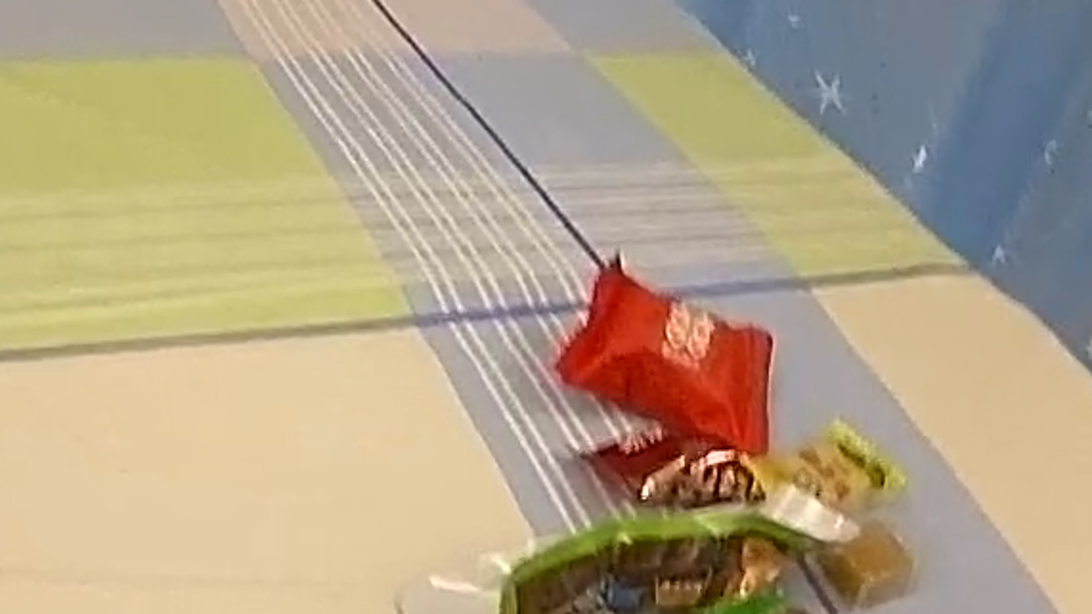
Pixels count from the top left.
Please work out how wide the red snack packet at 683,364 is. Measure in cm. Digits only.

3.6

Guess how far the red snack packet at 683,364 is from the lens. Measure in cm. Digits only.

40.9

